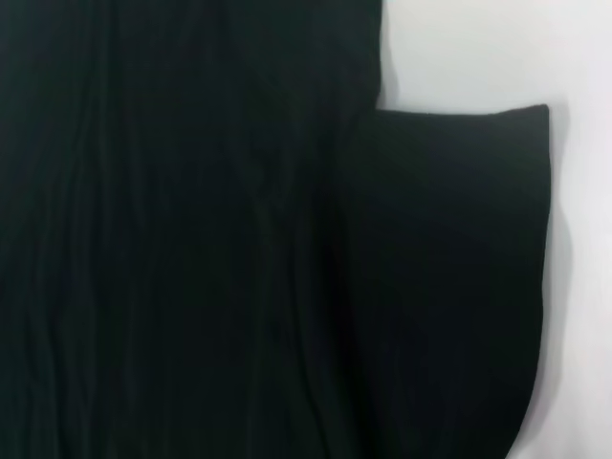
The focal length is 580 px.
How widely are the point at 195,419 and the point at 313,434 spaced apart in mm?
74

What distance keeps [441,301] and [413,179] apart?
54 mm

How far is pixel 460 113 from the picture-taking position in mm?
246

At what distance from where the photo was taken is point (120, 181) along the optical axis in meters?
0.379

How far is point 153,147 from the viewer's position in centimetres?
36.7

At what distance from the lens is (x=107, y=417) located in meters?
0.329

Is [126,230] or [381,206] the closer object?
[381,206]

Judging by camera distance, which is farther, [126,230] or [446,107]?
[126,230]

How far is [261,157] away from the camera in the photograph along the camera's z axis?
307mm

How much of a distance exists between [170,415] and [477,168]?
7.70 inches

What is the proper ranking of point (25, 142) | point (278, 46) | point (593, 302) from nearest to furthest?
1. point (593, 302)
2. point (278, 46)
3. point (25, 142)

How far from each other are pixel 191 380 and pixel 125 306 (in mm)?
74

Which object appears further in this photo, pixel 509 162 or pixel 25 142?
pixel 25 142

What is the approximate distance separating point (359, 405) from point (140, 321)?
15.4cm

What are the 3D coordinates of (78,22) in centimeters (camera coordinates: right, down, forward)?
(-18.5, -16.6, 46.5)

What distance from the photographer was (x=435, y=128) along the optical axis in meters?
0.249

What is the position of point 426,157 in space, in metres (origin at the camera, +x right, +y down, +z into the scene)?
(0.049, -0.031, 0.247)

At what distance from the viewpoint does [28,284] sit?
1.359 ft

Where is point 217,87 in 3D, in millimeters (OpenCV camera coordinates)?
(-56, -85, 343)

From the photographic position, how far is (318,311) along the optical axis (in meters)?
0.259

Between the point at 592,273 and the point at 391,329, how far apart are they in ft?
0.254

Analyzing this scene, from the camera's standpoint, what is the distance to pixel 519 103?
234 mm

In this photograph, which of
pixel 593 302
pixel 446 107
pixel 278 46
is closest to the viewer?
pixel 593 302
